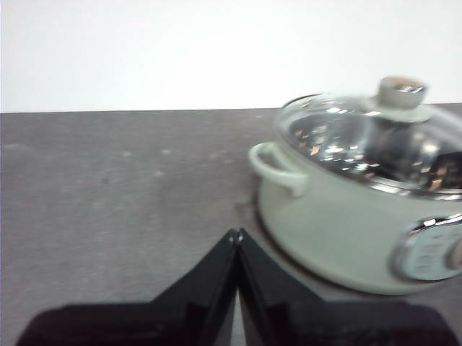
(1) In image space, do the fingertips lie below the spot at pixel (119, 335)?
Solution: No.
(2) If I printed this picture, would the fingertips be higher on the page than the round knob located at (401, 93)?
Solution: No.
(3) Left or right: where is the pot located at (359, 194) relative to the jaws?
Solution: Right.
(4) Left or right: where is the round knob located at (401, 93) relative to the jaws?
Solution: Right.
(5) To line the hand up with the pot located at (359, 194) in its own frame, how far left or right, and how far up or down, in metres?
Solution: Right by 0.104 metres, down by 0.042 metres.
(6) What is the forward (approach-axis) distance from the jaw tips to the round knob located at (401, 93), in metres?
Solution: Roughly 0.212 metres.
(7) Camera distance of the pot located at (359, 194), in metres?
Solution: Roughly 0.278 metres.
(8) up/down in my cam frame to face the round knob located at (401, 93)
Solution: Up.
